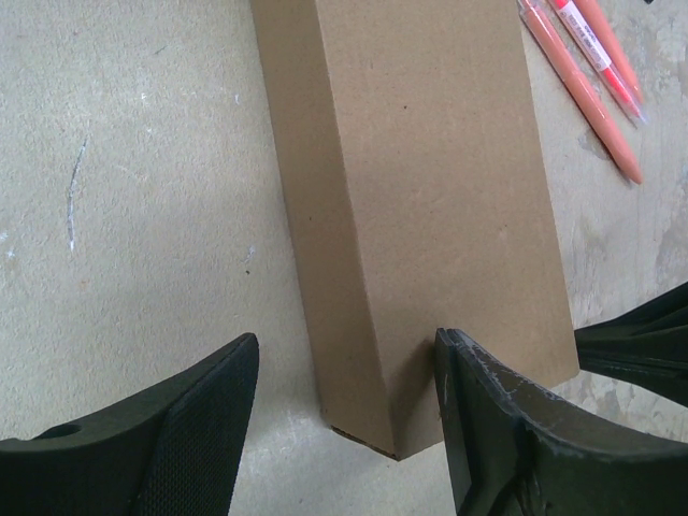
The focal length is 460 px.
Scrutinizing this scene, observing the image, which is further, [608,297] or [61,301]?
[608,297]

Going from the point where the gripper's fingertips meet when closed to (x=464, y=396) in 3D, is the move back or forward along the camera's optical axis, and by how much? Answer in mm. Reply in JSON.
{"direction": "back", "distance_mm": 28}

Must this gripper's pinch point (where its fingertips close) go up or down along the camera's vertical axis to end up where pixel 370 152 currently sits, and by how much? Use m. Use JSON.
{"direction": "up", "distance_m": 0.058}

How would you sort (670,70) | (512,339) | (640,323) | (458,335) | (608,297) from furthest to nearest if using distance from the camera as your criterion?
(670,70)
(608,297)
(640,323)
(512,339)
(458,335)

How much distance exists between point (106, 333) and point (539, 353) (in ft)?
0.494

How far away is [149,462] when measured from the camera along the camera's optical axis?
7.8 centimetres

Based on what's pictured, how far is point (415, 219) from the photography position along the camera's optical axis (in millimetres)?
148

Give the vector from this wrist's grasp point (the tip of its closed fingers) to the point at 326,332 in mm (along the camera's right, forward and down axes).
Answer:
(-9, 19, 1)

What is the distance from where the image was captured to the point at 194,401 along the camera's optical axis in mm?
96

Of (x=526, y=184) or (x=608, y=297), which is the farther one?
(x=608, y=297)

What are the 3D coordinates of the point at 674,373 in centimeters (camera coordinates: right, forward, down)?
(12.4, 16.2, 4.3)

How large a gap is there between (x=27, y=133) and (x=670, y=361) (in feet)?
0.757

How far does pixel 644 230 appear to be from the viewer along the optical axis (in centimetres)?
30.1

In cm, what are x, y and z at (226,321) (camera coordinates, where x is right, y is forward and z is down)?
(-4.2, 16.9, 2.3)

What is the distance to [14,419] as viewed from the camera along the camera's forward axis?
0.140 m

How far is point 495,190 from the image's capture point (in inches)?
6.51

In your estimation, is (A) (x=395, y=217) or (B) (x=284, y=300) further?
(B) (x=284, y=300)

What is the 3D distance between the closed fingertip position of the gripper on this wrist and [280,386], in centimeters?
4.5

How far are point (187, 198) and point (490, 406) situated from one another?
0.405 feet

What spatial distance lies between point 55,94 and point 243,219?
6.9 cm

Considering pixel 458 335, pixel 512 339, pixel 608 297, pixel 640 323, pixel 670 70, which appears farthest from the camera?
pixel 670 70

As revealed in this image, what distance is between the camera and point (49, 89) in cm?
15.0

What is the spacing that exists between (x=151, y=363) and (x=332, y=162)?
89mm

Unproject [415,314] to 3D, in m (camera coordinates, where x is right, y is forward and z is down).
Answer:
(0.023, 0.145, 0.018)

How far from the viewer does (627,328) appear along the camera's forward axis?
19.1 centimetres

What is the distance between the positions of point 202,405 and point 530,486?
0.067m

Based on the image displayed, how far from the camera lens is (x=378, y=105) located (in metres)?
0.146
